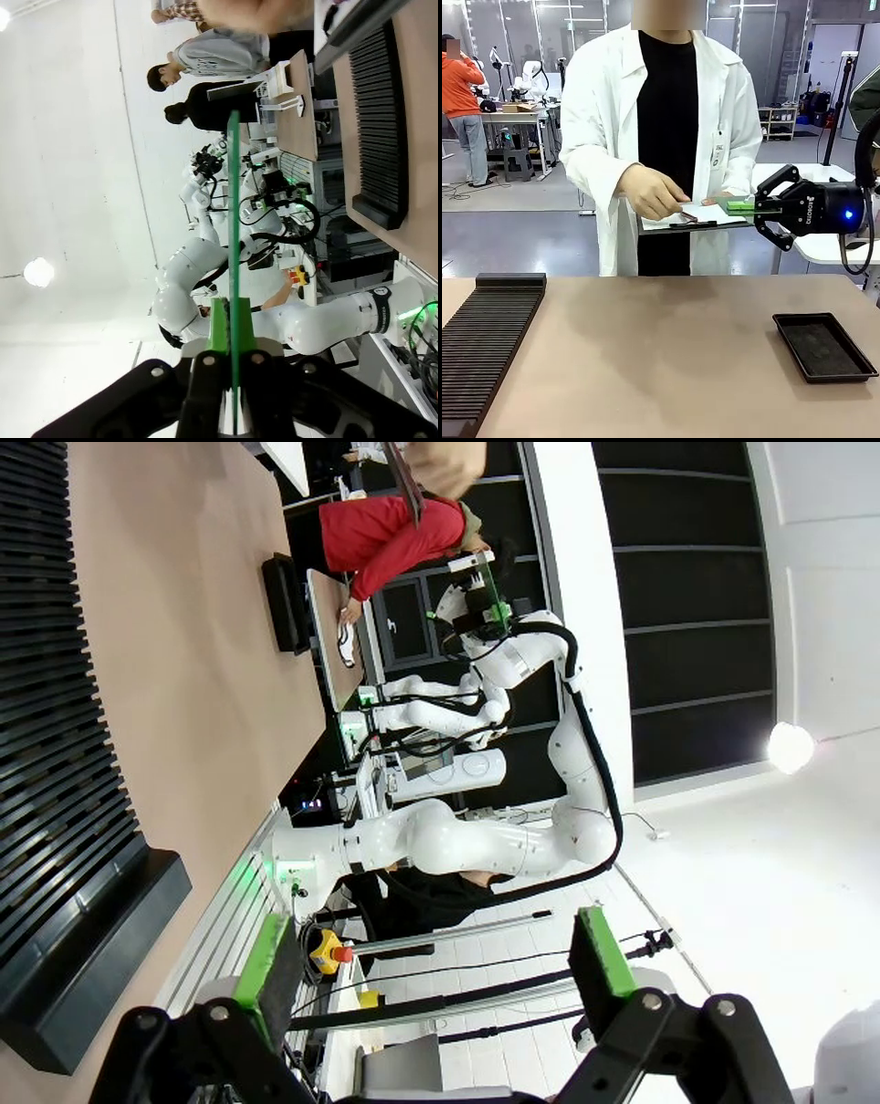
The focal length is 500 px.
From the viewpoint of this shot, is the rack at (55, 761) under 0.1m away? Answer in JSON.
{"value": false}
From this vantage point, how far off is the spot at pixel (639, 543) (m)? Answer in JSON.
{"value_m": 4.41}
Give me the depth of the spot at pixel (771, 975). Answer in m. Answer in JSON.
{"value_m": 2.73}
The spot at pixel (774, 649) — depth (m)? Answer in JSON.
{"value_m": 4.91}
Which of these two is further from the camera: the spot at pixel (671, 732), the spot at pixel (327, 615)? Answer in JSON.
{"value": "spot at pixel (671, 732)"}
How much distance separates the camera from the spot at pixel (427, 1000) (m)? Answer in JSON.
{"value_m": 0.73}
Would you say the spot at pixel (148, 885) lies more than 0.1m from where the camera is? Answer in JSON.
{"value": true}
